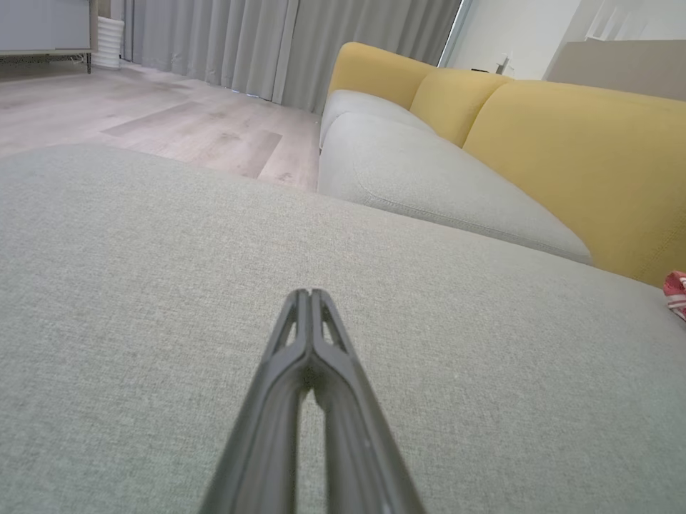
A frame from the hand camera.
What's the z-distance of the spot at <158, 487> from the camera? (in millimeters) About 129 millimeters
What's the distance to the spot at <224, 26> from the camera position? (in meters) About 3.144 meters
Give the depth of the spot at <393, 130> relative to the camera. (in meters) About 1.222 meters
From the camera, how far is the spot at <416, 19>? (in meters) About 3.223 meters
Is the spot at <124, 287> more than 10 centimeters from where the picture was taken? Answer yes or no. Yes
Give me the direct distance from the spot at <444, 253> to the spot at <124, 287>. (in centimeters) About 30.4 centimeters
